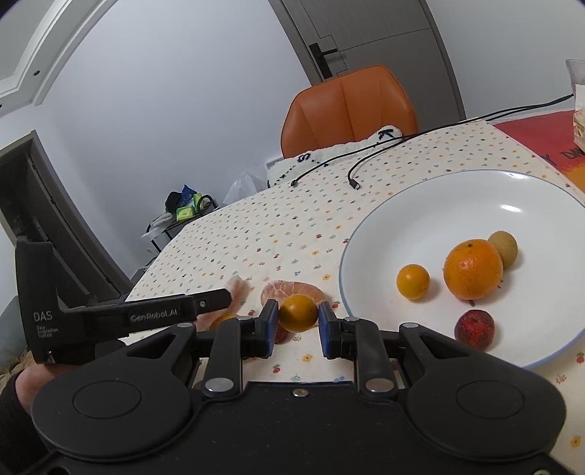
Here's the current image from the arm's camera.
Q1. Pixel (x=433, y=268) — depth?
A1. 20.0 cm

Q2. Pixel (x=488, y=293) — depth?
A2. 14.5 cm

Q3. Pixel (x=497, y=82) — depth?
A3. 83.1 cm

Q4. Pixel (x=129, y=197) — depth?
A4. 205.1 cm

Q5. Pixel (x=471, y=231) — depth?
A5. 20.7 cm

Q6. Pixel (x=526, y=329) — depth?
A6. 11.8 cm

